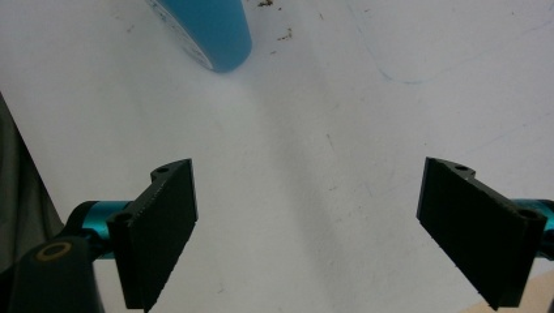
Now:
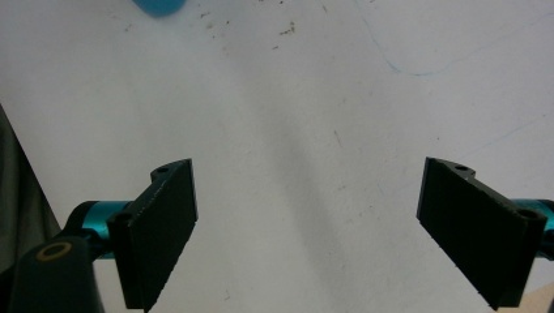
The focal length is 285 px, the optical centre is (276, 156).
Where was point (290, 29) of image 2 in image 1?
[288, 35]
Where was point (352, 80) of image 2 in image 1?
[345, 86]
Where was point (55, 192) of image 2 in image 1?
[56, 186]
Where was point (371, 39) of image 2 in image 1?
[365, 47]
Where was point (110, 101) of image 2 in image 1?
[111, 99]
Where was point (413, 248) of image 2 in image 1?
[398, 247]
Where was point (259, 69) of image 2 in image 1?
[256, 73]
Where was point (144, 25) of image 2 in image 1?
[146, 26]
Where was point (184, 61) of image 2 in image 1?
[185, 63]
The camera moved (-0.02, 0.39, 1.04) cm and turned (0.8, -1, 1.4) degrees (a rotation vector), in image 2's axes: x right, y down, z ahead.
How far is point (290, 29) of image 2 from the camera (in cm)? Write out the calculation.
Same point in image 1: (288, 35)
Lens distortion: small
Corrected for the turn = (288, 35) rotated by (-0.8, 1, -1.4) degrees = (290, 39)
Disparity in y = 39 - 29 = 10 px
Pixels from centre = 39 - 156 = -117 px
Depth = (focal length * move down - pixels from centre * move ahead) / disparity = (285 * 0.39 - (-117) * 1.04) / 10 = (111.15 - (-121.68)) / 10 = 232.83 / 10 = 23.3 cm
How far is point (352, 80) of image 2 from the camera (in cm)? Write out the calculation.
Same point in image 1: (345, 86)
Lens distortion: small
Corrected for the turn = (345, 86) rotated by (-0.8, 1, -1.4) degrees = (348, 88)
Disparity in y = 88 - 80 = 8 px, too small to triangulate
Depth by eye ~ 23.2 cm
